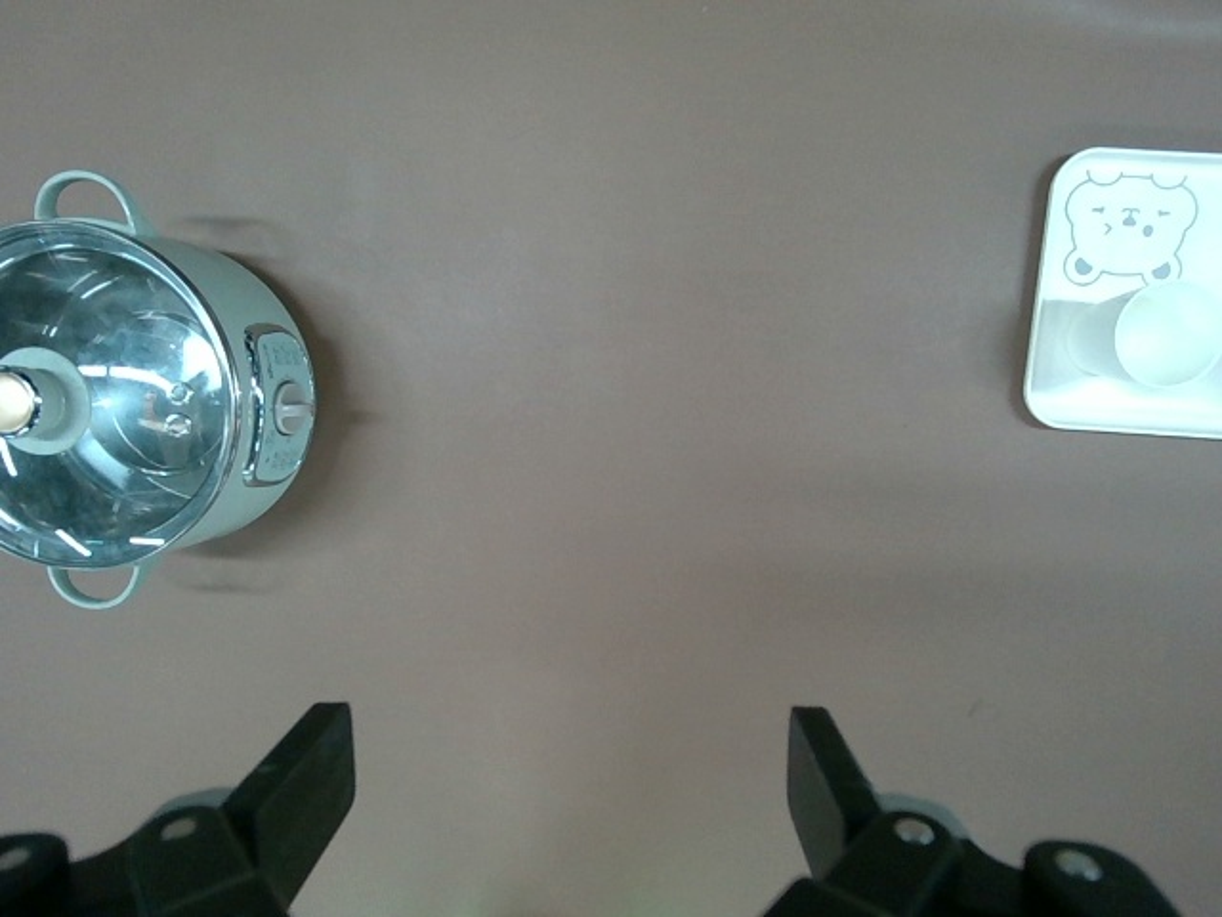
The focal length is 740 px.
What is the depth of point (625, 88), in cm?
59.4
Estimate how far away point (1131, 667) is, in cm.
63.3
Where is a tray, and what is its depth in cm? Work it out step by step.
Pixel: (1062, 388)
Opposite edges: (1121, 433), (1136, 149)
Size in pixels = √((1136 - 1121)² + (433 - 149)²) = 284 px
Real size ≈ 22.4 cm
Distance = focal length × real size / size in pixels = 740 × 22.4 / 284 = 58.4 cm
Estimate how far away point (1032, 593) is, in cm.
62.9
